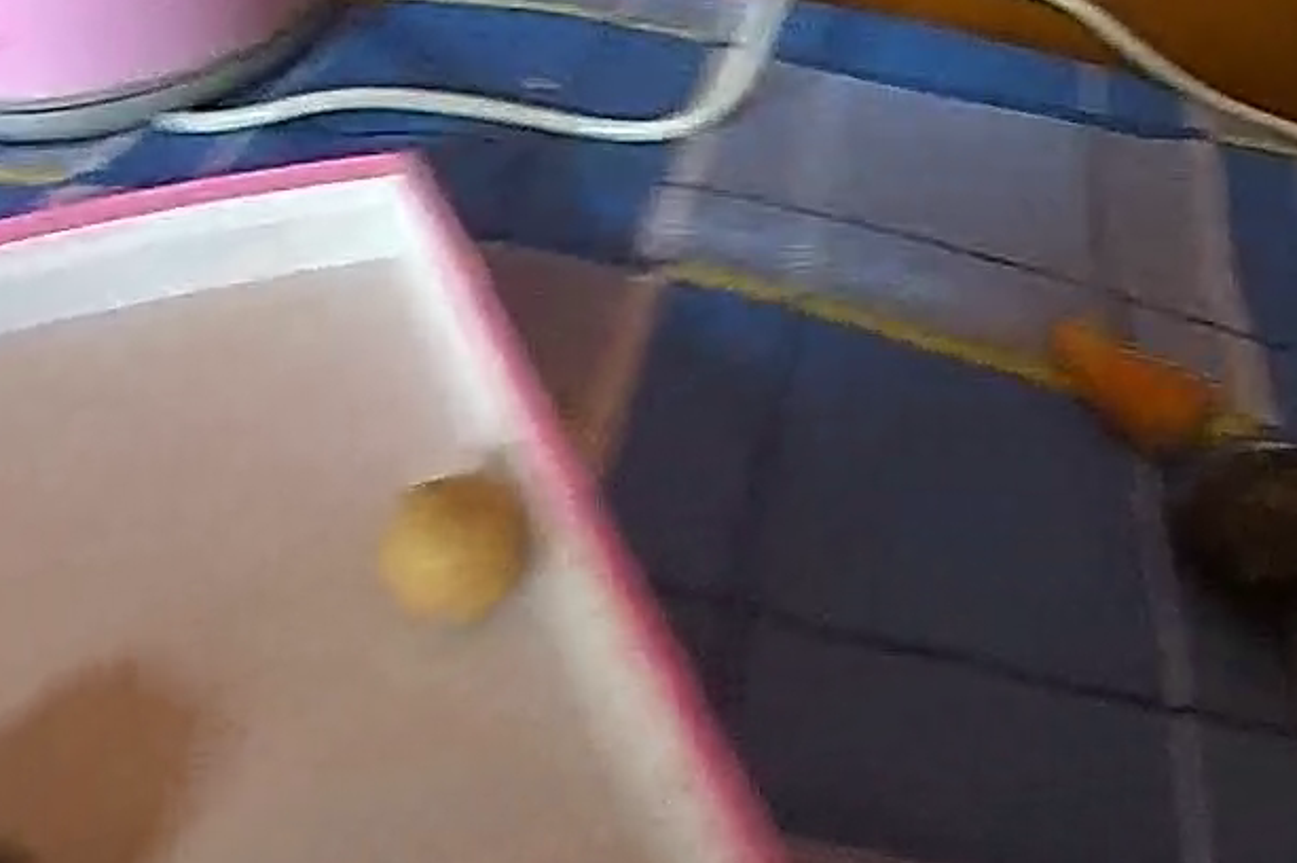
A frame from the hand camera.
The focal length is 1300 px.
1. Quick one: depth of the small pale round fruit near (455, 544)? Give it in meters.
Approximately 0.222 m.
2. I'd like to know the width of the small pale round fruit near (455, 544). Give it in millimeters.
Looks like 27 mm.
